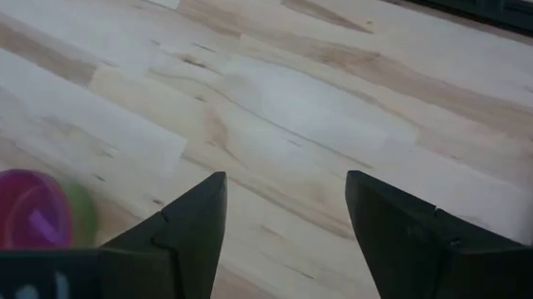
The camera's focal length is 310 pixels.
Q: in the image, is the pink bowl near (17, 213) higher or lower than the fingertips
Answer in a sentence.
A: The pink bowl near (17, 213) is lower in the image.
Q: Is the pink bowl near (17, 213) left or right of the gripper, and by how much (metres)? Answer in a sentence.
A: The lateral move that lines the hand up with the pink bowl near (17, 213) is 0.263 metres left.
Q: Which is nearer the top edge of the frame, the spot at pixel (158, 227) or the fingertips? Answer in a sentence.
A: The fingertips are nearer the top of the frame than the spot at pixel (158, 227).
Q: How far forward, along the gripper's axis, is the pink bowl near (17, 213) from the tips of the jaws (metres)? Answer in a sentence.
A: The approach depth from the fingertips to the pink bowl near (17, 213) is about 0.174 metres.
